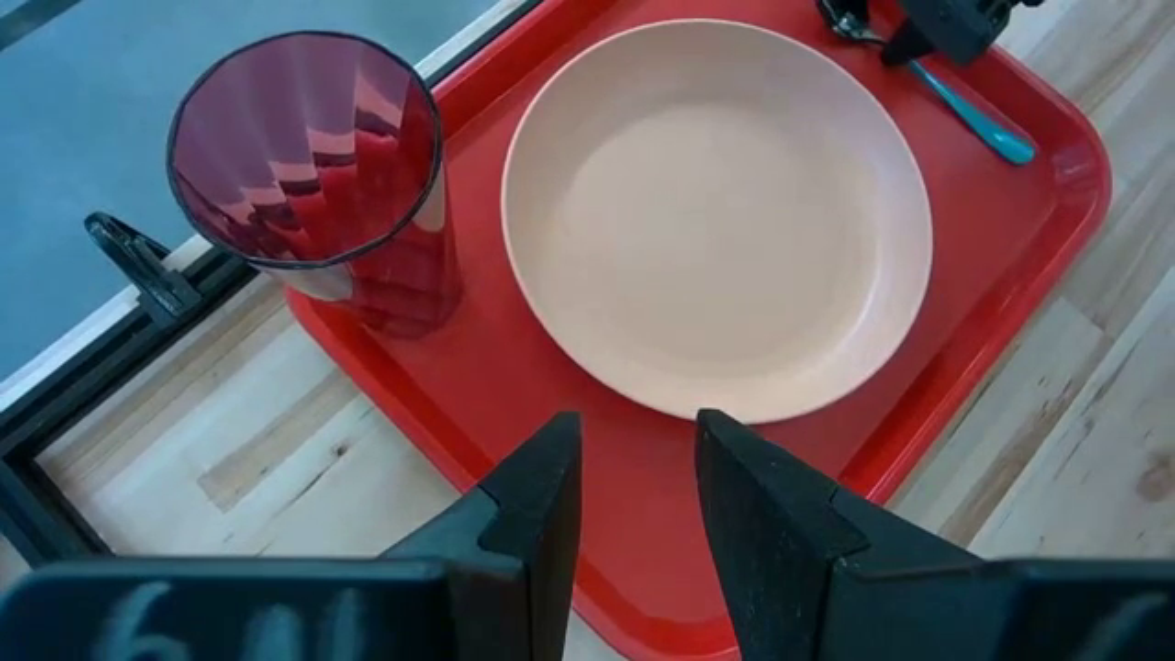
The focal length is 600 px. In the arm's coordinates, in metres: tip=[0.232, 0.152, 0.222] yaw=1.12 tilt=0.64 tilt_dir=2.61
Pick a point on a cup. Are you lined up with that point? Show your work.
Cup: pixel (303, 140)
Spot straight below the gripper: (588, 490)
Gap right in the image ≈ -0.122 m
Gap up in the image ≈ 0.134 m
Image right, in the arm's axes = (cos(yaw), sin(yaw)) = (cos(1.12), sin(1.12)) = (0.436, 0.900)
Image up, in the arm's axes = (-sin(yaw), cos(yaw)) = (-0.900, 0.436)
Move = gap right · image right + gap up · image up = -0.122 · (0.436, 0.900) + 0.134 · (-0.900, 0.436) = (-0.174, -0.051) m
New position = tip + move = (0.232, 0.152) + (-0.174, -0.051) = (0.058, 0.101) m
Length of the move = √((-0.174)² + (-0.051)²) = 0.181 m
Lined up (within 0.02 m)? 0.181 ≥ 0.02, so no
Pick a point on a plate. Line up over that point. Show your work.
Plate: pixel (716, 204)
Spot straight below the gripper: (588, 490)
Gap right in the image ≈ 0.082 m
Gap up in the image ≈ 0.173 m
Image right, in the arm's axes = (cos(yaw), sin(yaw)) = (cos(1.12), sin(1.12)) = (0.436, 0.900)
Image up, in the arm's axes = (-sin(yaw), cos(yaw)) = (-0.900, 0.436)
Move = gap right · image right + gap up · image up = 0.082 · (0.436, 0.900) + 0.173 · (-0.900, 0.436) = (-0.120, 0.149) m
New position = tip + move = (0.232, 0.152) + (-0.120, 0.149) = (0.112, 0.301) m
Length of the move = √((-0.120)² + 0.149²) = 0.191 m
Already lined up (within 0.02 m)? 0.191 ≥ 0.02, so no
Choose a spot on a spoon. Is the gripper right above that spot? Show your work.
Spoon: pixel (1010, 145)
Spot straight below the gripper: (588, 490)
Gap right in the image ≈ 0.290 m
Gap up in the image ≈ 0.226 m
Image right, in the arm's axes = (cos(yaw), sin(yaw)) = (cos(1.12), sin(1.12)) = (0.436, 0.900)
Image up, in the arm's axes = (-sin(yaw), cos(yaw)) = (-0.900, 0.436)
Move = gap right · image right + gap up · image up = 0.290 · (0.436, 0.900) + 0.226 · (-0.900, 0.436) = (-0.077, 0.360) m
New position = tip + move = (0.232, 0.152) + (-0.077, 0.360) = (0.155, 0.512) m
Length of the move = √((-0.077)² + 0.360²) = 0.368 m
Lined up (within 0.02 m)? 0.368 ≥ 0.02, so no
